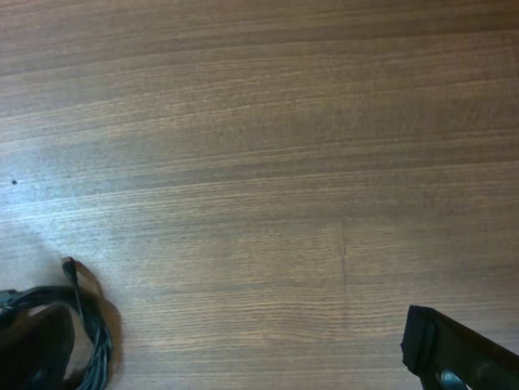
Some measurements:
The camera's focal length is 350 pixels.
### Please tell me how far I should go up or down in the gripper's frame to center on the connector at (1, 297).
Down 16.1 cm

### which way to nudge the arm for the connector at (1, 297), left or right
Left

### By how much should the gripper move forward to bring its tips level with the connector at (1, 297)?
About 19.3 cm

